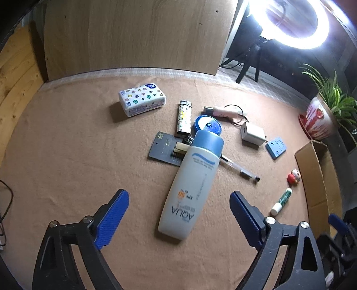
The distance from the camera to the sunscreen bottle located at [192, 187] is 16 cm.
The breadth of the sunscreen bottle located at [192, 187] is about 5 cm.
